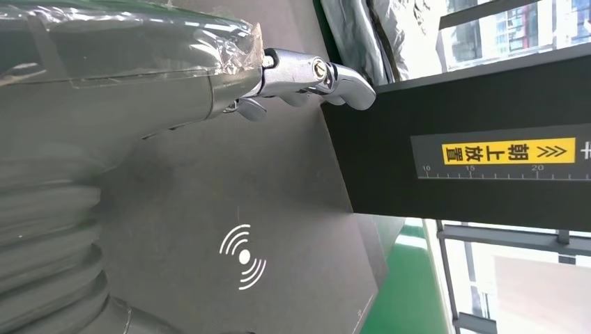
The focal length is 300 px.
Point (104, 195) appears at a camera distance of 0.14 m.
